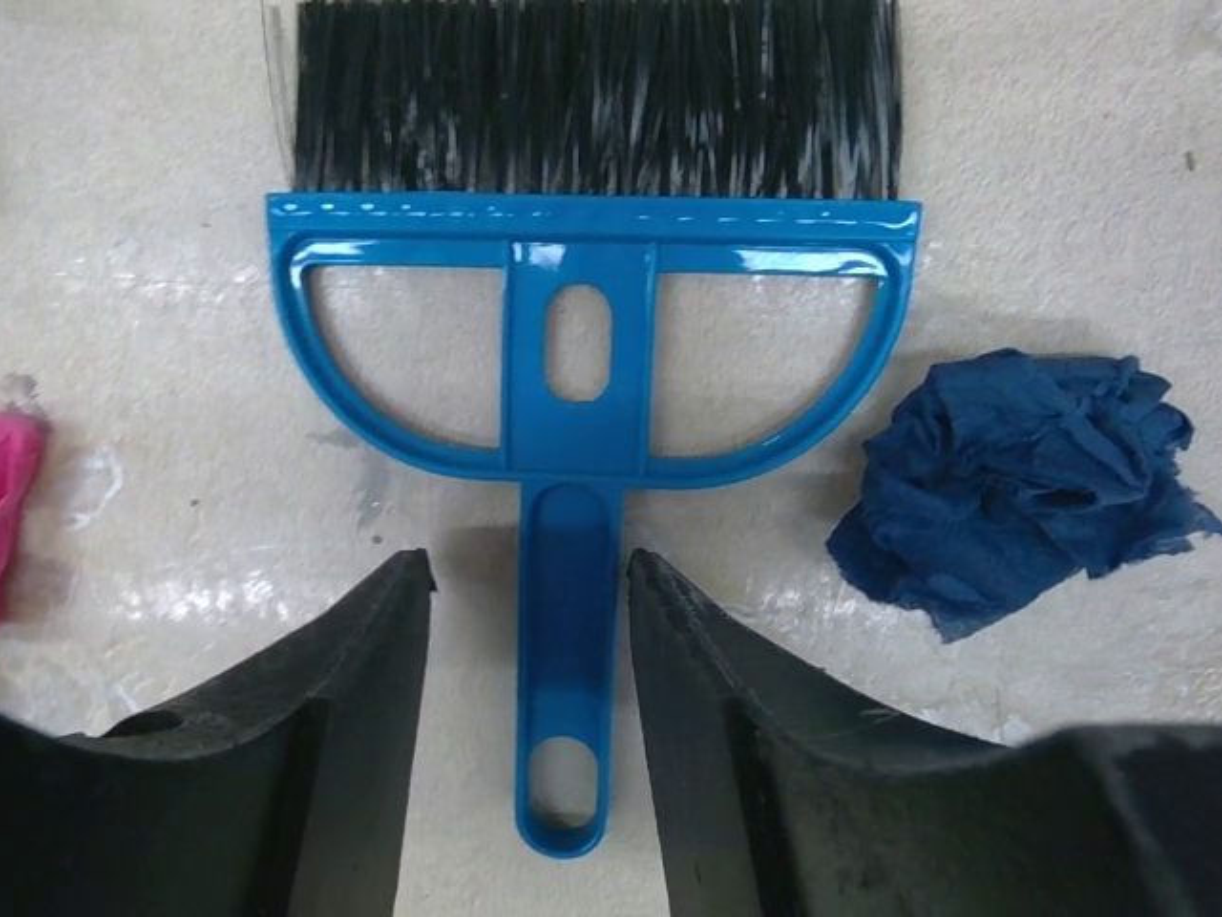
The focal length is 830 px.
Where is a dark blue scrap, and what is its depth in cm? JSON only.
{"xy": [1026, 488], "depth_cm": 12.5}
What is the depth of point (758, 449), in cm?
14.6
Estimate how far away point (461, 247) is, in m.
0.142
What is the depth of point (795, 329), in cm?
14.2
